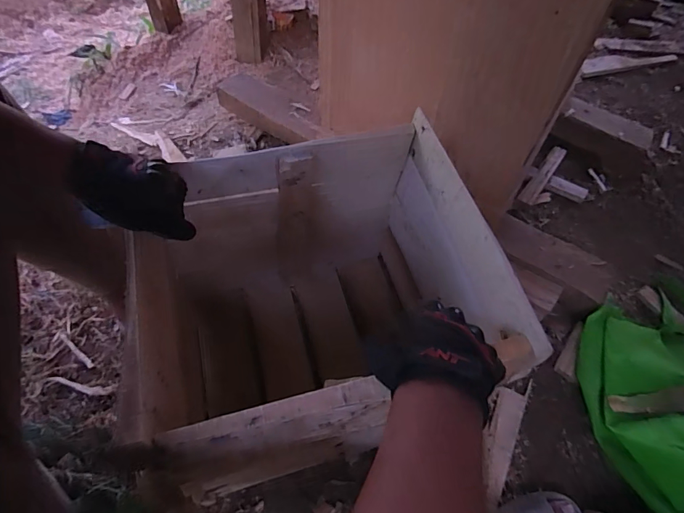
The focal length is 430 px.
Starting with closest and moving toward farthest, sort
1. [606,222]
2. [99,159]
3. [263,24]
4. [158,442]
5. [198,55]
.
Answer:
[158,442] < [99,159] < [606,222] < [263,24] < [198,55]

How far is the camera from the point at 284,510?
0.672 meters

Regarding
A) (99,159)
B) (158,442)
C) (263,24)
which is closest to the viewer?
(158,442)

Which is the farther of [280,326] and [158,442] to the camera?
[280,326]

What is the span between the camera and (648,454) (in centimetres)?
67.0

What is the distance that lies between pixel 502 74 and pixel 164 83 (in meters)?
1.257

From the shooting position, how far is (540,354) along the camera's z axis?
1.488 ft

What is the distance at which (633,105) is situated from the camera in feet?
4.340

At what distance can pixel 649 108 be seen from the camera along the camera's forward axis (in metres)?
1.313

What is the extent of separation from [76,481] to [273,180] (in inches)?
21.27

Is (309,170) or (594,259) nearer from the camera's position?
(309,170)

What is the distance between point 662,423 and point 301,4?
57.98 inches

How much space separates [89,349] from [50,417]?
0.452 ft

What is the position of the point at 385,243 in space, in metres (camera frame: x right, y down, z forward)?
(0.089, -0.026, 0.871)

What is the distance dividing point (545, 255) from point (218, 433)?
775mm

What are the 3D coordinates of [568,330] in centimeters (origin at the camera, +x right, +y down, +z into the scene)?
(46.6, 15.1, 87.6)

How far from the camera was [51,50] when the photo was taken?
2.063 metres

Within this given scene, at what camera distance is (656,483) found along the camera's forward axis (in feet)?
2.122

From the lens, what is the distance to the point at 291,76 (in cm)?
133.3

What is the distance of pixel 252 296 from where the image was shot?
2.848 ft

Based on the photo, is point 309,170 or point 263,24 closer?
point 309,170

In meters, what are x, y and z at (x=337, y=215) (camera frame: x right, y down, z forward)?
(-0.007, -0.073, 0.759)

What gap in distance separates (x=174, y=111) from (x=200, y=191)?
941mm
